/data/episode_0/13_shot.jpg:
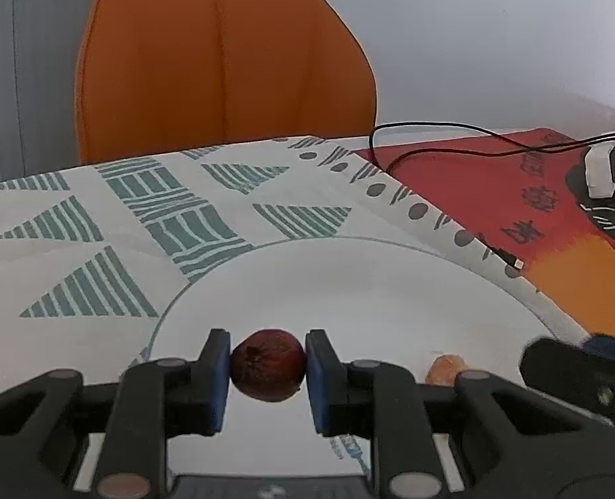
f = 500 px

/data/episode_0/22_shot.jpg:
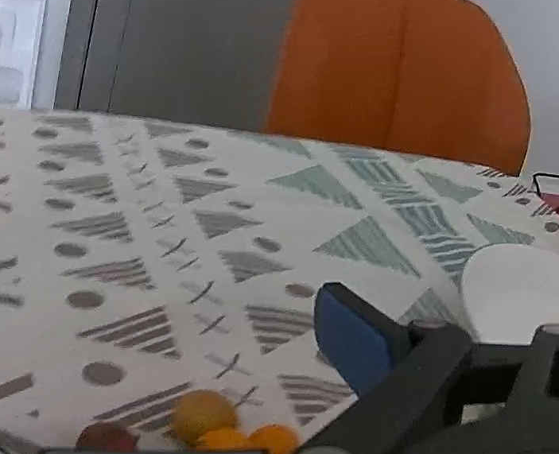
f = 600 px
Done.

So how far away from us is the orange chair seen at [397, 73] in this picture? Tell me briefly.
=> Roughly 87.1 centimetres.
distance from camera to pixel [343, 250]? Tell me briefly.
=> 41.0 centimetres or so.
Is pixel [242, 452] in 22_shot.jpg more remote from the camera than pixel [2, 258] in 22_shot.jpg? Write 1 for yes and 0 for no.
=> 0
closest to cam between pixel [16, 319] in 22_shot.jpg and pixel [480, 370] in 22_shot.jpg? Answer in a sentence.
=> The closer one is pixel [480, 370] in 22_shot.jpg.
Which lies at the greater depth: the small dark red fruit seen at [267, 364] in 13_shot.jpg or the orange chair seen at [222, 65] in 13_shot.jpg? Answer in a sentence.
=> The orange chair is further.
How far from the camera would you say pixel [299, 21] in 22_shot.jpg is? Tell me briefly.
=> Looks like 72.5 centimetres.
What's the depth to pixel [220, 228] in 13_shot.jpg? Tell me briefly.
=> About 35.0 centimetres from the camera.
